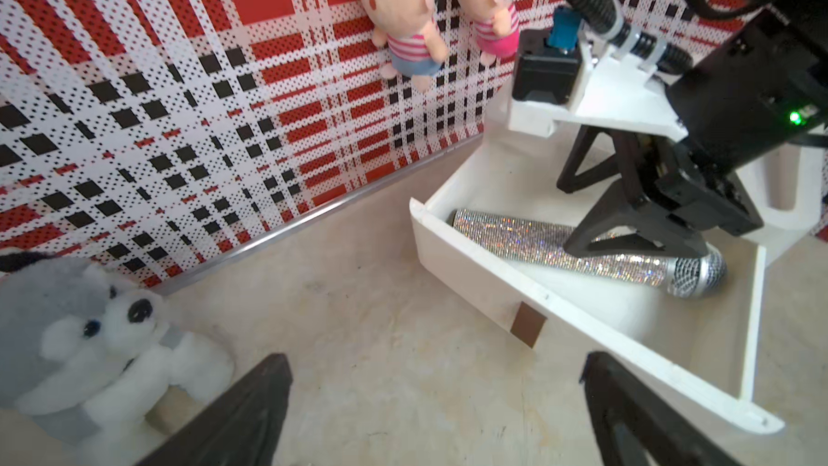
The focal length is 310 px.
Input: quick check: the microphone at (553,245) left or right of the tool tip
Use a full sentence.
Output: To bring the tool in line with the microphone at (553,245), nudge it right.
Input: The plush husky at (75,335) is on the left or the right of the end effector? Use a full sentence.
Output: In this image, the plush husky at (75,335) sits on the gripper's left.
Input: How far to go forward till I'm level with the microphone at (553,245)? Use a full sentence.
Output: The along-axis distance from the fingertips to the microphone at (553,245) works out to 6.7 in.
Input: Robot, how far forward along the approach axis is the plush husky at (75,335) from your fingertips? Use a full sentence.
Output: Measured along the approach axis, the fingertips are short of the plush husky at (75,335) by 4.4 in.
